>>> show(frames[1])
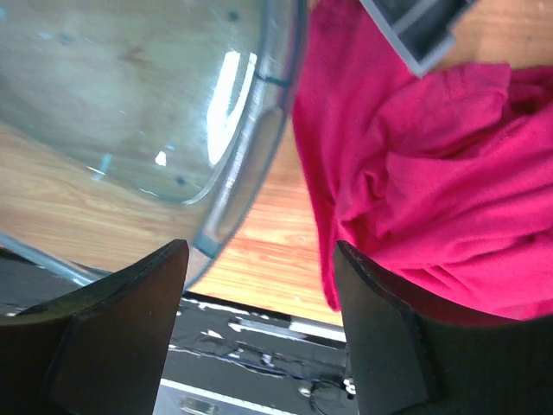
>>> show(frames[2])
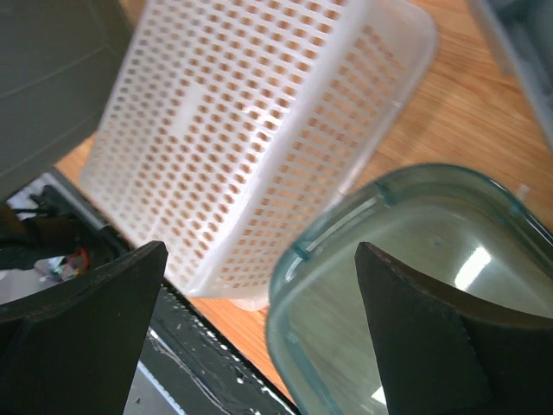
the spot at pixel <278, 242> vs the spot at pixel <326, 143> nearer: The spot at pixel <326, 143>
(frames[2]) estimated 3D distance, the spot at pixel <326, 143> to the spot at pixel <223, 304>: 23.7 cm
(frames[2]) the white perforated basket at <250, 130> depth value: 26.2 cm
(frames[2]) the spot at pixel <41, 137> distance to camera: 29.5 cm
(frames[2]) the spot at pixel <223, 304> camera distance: 40.1 cm
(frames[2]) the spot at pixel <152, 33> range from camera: 30.0 cm
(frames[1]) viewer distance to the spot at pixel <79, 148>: 28.7 cm
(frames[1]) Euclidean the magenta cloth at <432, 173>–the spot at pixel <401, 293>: 9.1 cm
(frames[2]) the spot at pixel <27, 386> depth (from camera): 6.8 cm
